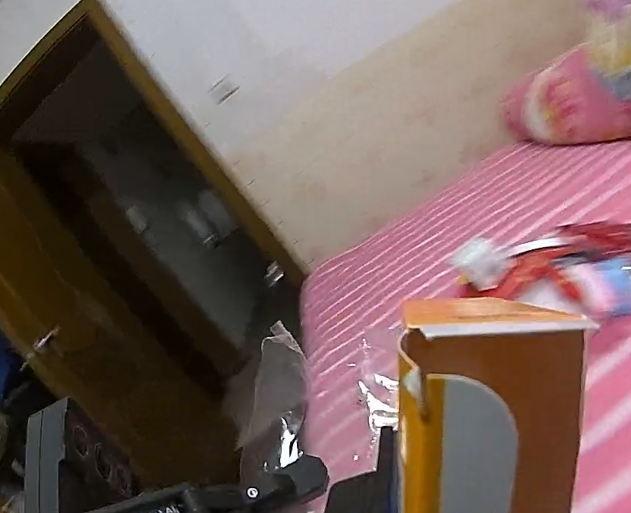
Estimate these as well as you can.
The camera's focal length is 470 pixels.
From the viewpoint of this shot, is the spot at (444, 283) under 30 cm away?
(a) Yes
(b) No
b
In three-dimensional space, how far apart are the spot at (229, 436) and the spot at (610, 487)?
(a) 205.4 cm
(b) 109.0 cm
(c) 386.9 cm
a
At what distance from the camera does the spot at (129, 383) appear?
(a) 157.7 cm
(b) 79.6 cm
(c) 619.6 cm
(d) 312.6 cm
a
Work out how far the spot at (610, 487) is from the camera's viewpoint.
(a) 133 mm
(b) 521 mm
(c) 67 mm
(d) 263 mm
d
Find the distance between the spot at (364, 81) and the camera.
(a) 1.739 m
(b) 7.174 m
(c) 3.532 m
a
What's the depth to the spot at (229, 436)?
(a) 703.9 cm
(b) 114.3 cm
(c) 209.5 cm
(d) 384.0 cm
c
